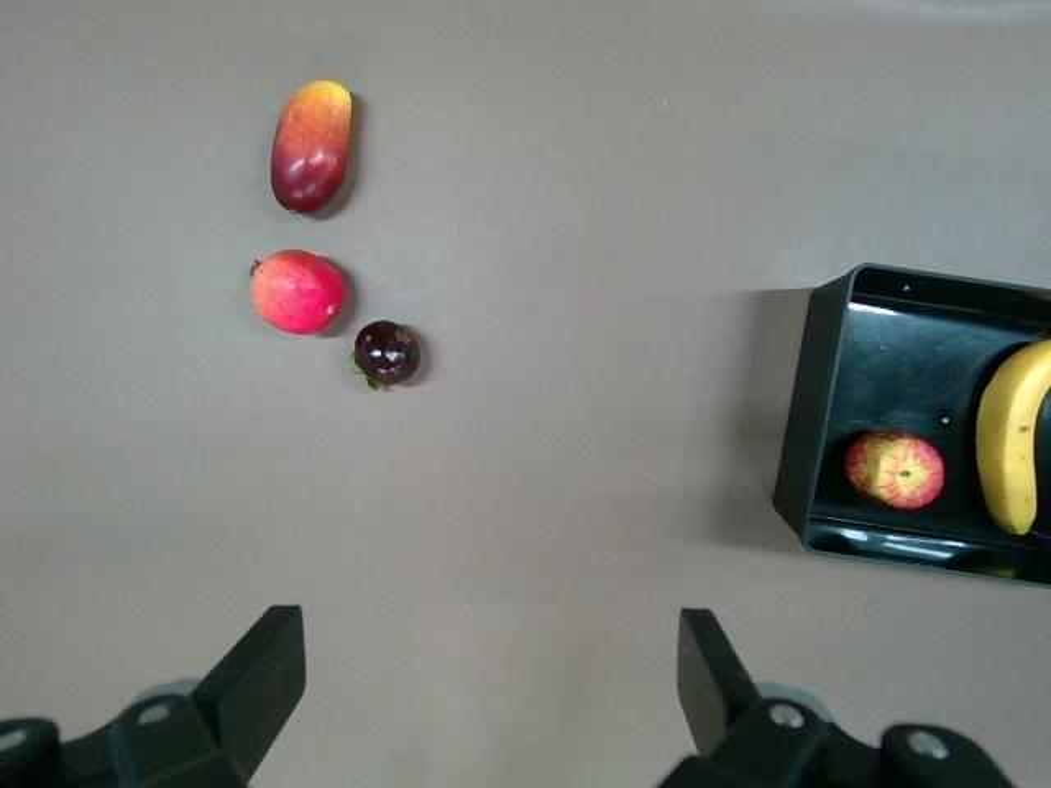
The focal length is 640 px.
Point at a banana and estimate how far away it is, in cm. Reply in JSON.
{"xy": [1009, 409], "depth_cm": 57.0}
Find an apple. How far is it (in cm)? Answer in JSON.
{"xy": [895, 468], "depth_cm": 55.0}
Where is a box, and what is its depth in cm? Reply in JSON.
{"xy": [904, 348], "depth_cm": 60.7}
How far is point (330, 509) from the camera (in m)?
0.65
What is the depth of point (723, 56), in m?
0.59
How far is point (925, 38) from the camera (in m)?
0.58
